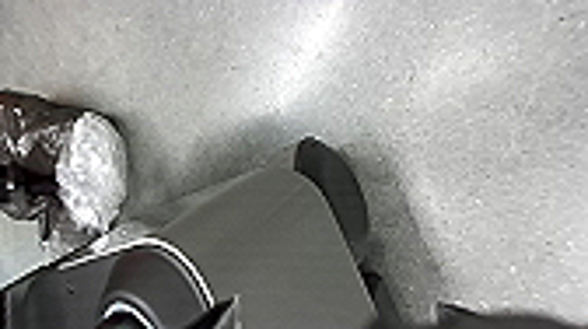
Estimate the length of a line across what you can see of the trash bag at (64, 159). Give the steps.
Physical size ~ 24.4 cm
Endpoints: (64, 106), (64, 243)
Apparent size = 243 - 106 = 137 px
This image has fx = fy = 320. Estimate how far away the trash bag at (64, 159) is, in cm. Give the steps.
Depth = focal length * physical size / apparent size = 320 * 24.4 / 137 = 57.0 cm
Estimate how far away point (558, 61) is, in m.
0.287
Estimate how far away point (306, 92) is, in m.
0.406
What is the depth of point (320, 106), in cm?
40.0
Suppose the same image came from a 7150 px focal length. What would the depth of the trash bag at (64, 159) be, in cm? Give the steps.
Depth = focal length * physical size / apparent size = 7150 * 24.4 / 137 = 1273.4 cm
